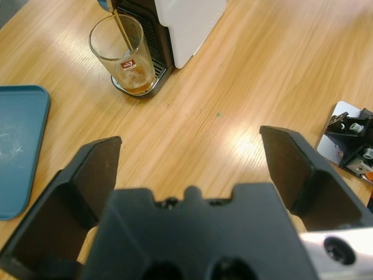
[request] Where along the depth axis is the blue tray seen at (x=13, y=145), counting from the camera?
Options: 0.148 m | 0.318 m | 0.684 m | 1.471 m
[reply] 0.318 m
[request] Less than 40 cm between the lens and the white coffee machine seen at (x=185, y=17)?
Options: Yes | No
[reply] Yes
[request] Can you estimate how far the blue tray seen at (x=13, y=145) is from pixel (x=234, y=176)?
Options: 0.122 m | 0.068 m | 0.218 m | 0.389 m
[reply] 0.389 m
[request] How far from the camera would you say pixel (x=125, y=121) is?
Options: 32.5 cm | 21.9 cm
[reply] 32.5 cm
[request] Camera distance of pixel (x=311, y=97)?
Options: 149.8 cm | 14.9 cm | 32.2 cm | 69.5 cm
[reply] 32.2 cm
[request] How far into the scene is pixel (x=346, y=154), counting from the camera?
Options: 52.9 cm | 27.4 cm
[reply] 27.4 cm
